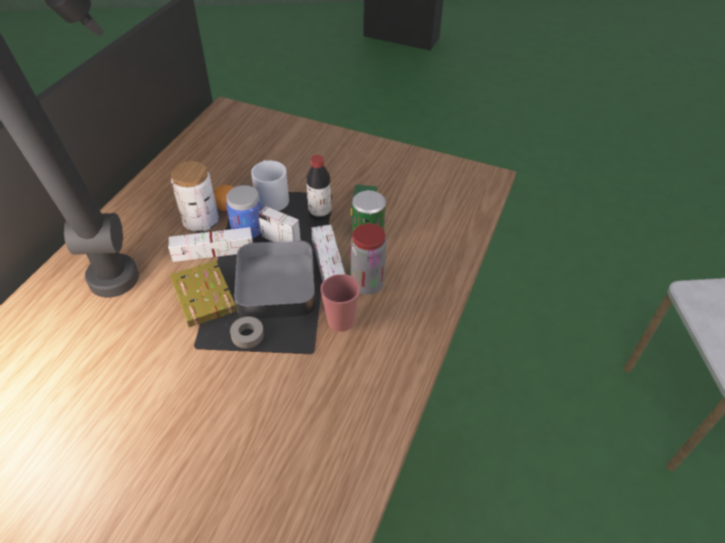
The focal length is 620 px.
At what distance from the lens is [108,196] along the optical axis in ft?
5.123

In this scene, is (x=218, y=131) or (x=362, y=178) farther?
(x=218, y=131)

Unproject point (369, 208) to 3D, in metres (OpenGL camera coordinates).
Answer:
(0.015, 0.137, -1.347)

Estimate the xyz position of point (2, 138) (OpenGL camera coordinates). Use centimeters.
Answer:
(-70.8, 26.3, -122.0)

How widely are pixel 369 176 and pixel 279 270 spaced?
38.7cm

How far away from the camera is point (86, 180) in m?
1.473

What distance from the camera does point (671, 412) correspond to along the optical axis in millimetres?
2161

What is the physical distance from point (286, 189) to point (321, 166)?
0.473ft

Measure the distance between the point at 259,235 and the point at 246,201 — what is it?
0.106 meters

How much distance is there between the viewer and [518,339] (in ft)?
7.753

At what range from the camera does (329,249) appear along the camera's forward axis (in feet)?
4.460

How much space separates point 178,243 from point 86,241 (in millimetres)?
202

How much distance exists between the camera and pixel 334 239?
1381 mm

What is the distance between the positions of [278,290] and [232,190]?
0.257 metres

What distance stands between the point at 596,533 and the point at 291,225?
1.350 meters

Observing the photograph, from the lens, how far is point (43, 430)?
1.105m

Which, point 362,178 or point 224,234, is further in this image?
point 362,178

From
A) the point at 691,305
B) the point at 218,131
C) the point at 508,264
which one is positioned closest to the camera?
the point at 218,131

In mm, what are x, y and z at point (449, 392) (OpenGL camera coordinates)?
(311, -430, -2205)

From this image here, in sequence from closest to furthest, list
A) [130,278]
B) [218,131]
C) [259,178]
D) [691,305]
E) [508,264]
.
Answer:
[130,278]
[259,178]
[218,131]
[691,305]
[508,264]

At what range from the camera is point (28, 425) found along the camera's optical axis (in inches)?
43.72

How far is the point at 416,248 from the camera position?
142.1cm

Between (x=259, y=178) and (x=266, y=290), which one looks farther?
(x=259, y=178)
